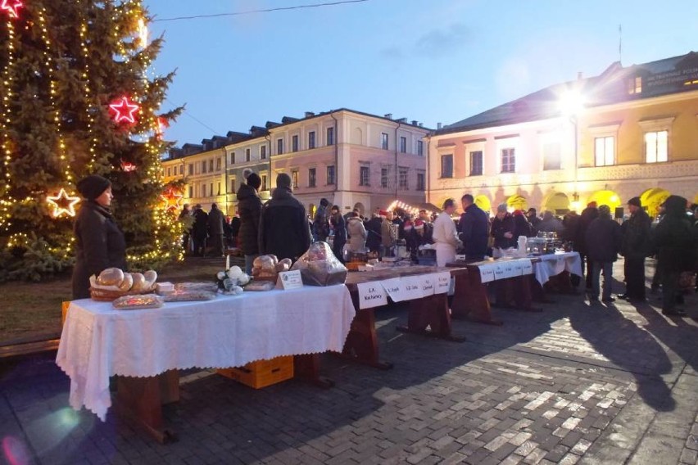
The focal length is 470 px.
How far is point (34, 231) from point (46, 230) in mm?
181

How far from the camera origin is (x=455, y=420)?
361 centimetres

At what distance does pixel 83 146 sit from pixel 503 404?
8.54 metres

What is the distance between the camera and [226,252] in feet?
35.9

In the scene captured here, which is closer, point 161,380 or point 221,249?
point 161,380

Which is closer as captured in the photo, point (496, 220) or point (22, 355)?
point (22, 355)

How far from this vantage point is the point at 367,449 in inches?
125

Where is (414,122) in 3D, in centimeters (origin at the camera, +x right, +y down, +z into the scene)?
(665, -1111, 4747)

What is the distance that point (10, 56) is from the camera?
325 inches

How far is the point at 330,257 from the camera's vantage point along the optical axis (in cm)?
430

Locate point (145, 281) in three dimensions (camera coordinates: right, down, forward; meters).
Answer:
(-1.51, 0.36, 3.49)

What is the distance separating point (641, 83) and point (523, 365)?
88.0ft

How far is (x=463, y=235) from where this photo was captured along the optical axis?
788 cm

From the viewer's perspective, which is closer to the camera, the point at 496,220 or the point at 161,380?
the point at 161,380

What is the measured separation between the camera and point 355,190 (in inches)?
1623

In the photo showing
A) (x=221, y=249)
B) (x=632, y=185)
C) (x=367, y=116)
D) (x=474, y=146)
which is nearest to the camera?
(x=221, y=249)

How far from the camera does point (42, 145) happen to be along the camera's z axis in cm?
792

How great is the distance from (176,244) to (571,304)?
8099 mm

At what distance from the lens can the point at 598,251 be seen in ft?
28.4

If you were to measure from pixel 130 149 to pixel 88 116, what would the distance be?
996 millimetres

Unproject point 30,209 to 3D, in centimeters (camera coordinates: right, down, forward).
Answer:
(-556, -39, 822)

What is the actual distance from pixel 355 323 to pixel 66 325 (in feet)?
8.76

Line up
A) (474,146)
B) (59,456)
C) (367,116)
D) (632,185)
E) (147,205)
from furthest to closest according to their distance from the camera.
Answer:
(367,116) > (474,146) > (632,185) > (147,205) > (59,456)
